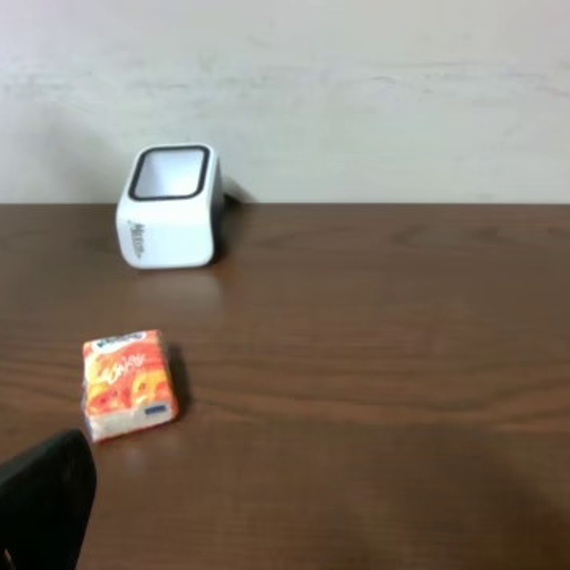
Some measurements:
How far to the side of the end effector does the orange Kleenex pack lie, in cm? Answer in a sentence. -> The lateral move that lines the hand up with the orange Kleenex pack is 13.1cm left.
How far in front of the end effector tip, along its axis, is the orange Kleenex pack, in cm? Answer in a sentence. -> For the fingertips to be even with the orange Kleenex pack, the arm must advance 18.9cm.
